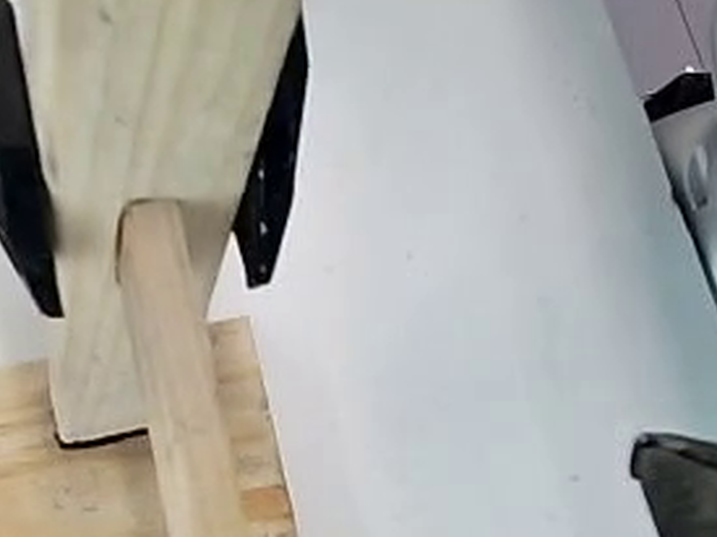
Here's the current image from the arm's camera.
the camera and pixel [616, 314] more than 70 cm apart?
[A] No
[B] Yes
A
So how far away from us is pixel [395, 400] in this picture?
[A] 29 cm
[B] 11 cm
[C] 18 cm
A
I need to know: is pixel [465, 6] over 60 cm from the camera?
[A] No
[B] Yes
A
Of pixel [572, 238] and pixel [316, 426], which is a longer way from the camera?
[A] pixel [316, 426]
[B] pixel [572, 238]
B
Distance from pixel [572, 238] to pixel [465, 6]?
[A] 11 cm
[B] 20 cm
A
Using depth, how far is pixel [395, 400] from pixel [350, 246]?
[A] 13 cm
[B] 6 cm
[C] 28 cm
B
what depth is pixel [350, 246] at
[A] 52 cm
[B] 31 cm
B
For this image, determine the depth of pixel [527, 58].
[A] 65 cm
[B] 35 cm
B
